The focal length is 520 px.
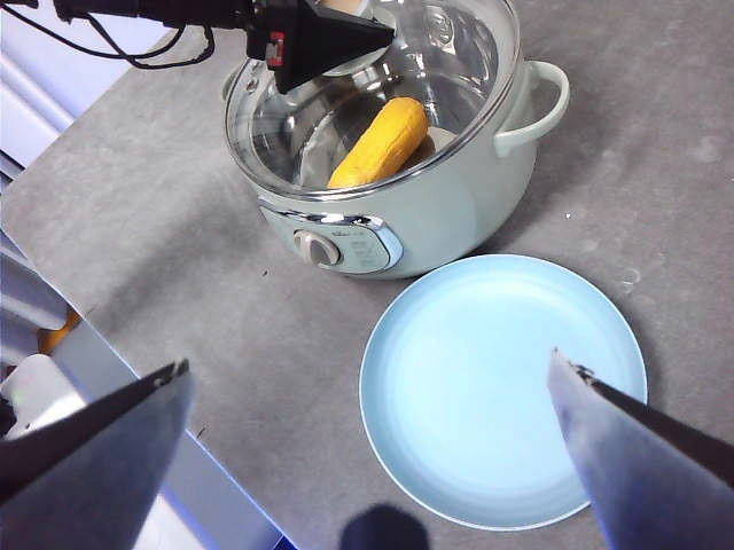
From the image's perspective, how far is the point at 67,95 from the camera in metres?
1.310

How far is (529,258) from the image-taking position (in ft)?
1.333

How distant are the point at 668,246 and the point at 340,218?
0.831 ft

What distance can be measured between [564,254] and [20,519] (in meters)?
0.410

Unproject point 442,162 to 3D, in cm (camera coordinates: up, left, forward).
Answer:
(7.4, -4.4, 34.3)

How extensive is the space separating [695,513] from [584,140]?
443mm

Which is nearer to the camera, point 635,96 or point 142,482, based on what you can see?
point 142,482

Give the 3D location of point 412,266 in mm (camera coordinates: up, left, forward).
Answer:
(6, -29, 415)

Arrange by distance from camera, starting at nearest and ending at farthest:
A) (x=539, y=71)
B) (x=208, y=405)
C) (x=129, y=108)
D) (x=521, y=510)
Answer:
(x=521, y=510) → (x=539, y=71) → (x=208, y=405) → (x=129, y=108)

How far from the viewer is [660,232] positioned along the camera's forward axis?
40.8 cm

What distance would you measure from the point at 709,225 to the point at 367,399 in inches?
11.57

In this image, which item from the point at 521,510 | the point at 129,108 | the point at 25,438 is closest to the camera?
the point at 25,438

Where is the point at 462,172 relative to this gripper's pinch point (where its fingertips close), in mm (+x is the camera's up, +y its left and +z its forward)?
(95, -60, 222)

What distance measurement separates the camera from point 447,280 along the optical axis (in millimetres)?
428

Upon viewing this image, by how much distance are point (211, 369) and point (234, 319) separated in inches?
2.03

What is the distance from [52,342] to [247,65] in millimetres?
1487

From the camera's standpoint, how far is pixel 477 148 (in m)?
0.350

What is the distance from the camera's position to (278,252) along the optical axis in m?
0.524

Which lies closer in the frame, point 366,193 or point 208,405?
point 366,193

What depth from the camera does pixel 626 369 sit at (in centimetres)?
35.4

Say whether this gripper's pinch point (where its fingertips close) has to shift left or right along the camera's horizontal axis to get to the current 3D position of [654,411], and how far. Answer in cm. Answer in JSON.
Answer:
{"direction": "right", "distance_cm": 5.6}

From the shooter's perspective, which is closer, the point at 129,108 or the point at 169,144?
the point at 169,144

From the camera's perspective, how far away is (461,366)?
0.401 meters

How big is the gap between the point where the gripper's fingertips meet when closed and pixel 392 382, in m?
0.282

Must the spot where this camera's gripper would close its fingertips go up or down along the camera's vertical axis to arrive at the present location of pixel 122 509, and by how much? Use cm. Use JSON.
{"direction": "down", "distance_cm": 1.9}

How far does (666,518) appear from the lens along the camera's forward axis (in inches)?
3.58

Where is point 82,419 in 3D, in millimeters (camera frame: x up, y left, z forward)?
(-27, 53, 94)
